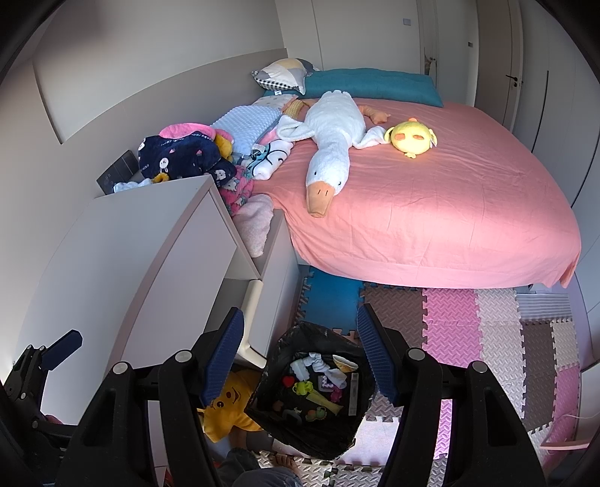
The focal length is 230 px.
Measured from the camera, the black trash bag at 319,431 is 0.570 metres away.
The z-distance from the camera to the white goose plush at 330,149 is 0.719 metres.
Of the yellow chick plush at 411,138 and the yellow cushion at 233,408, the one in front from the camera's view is the yellow cushion.
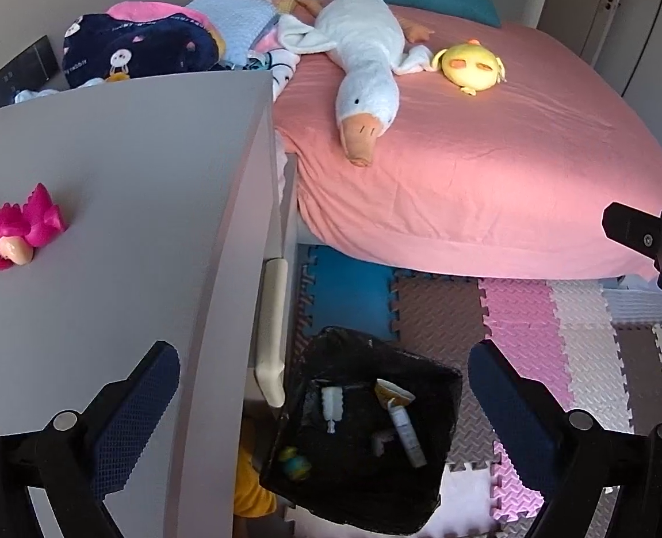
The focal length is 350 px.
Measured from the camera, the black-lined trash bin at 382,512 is 0.563 metres away.
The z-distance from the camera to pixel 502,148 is 0.757 metres.
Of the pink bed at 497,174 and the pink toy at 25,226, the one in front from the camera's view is the pink toy.
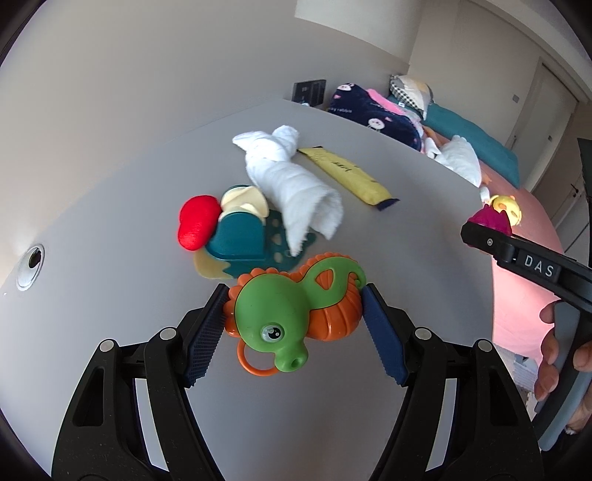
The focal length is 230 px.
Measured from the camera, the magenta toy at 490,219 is 0.138 metres away.
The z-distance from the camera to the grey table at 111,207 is 0.197 metres.
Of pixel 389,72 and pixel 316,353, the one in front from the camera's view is pixel 316,353.
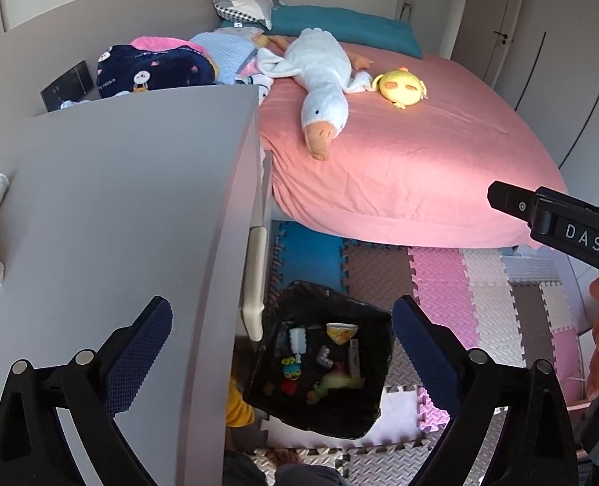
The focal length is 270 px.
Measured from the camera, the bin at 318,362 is 0.802 metres away.
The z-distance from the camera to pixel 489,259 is 1.112 metres.
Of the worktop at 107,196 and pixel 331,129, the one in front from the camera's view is the worktop at 107,196.
